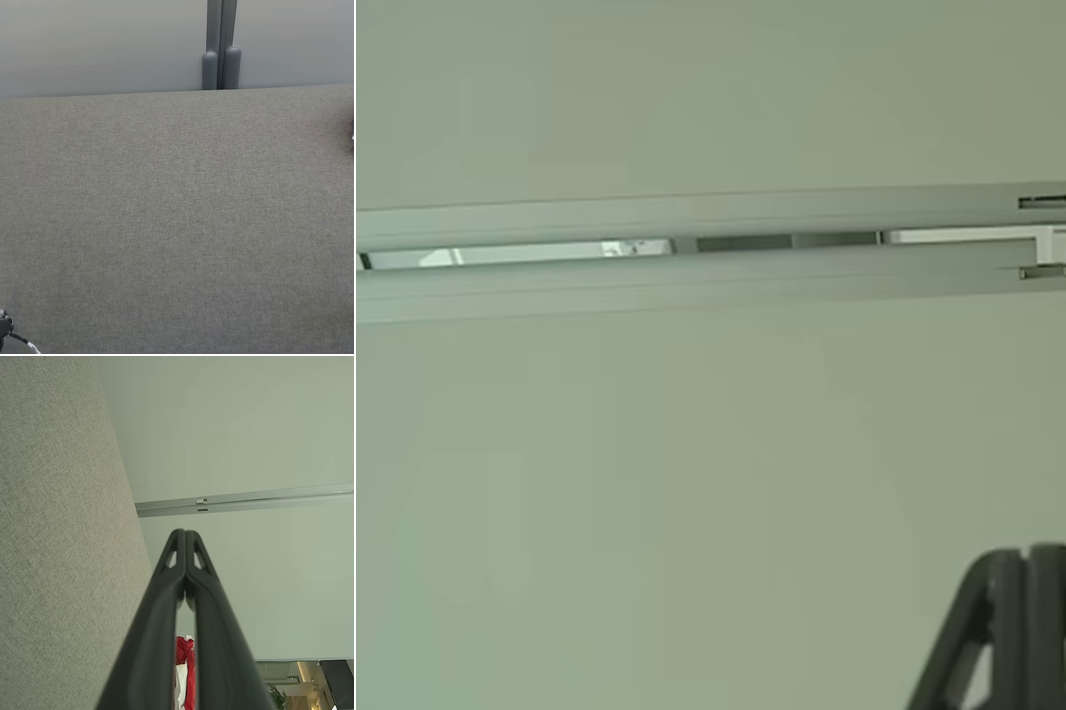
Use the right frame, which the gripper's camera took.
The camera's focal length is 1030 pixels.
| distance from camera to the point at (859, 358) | 46 cm |
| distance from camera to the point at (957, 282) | 44 cm |
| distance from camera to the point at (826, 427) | 48 cm |
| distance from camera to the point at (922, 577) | 50 cm |
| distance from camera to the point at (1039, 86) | 41 cm |
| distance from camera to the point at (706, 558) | 52 cm |
